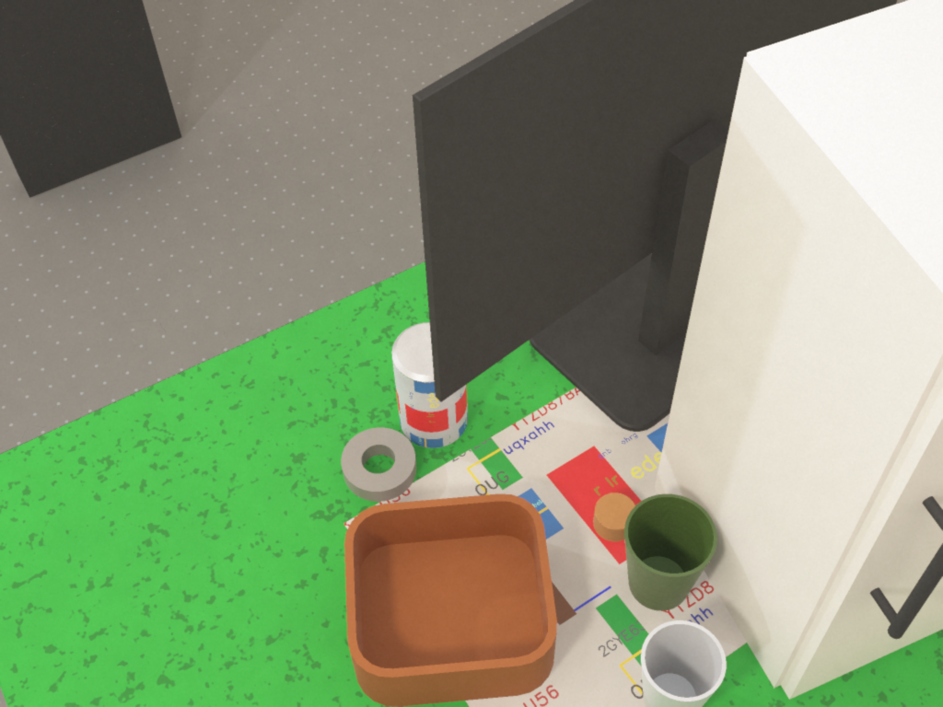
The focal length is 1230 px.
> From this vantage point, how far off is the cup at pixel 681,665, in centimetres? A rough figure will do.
104
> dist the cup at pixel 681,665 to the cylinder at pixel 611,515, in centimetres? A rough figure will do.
15
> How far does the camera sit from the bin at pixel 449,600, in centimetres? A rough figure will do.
110
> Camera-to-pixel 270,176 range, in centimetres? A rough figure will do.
225
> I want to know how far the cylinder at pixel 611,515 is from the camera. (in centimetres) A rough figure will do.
112
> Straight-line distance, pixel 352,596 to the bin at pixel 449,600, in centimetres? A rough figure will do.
11
